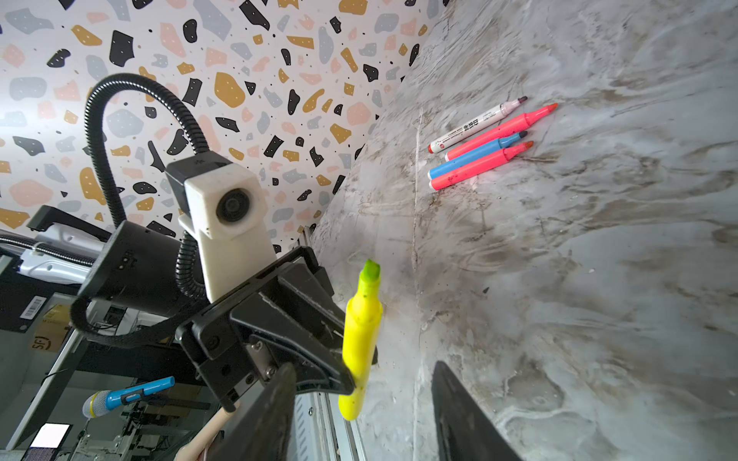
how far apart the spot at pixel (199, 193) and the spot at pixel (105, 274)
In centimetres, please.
11.3cm
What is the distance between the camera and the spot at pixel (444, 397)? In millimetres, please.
79mm
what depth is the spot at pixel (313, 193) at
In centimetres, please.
70.0cm
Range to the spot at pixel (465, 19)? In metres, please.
0.466m
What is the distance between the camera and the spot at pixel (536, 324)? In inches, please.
7.7in
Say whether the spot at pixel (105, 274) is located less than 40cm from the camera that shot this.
Yes
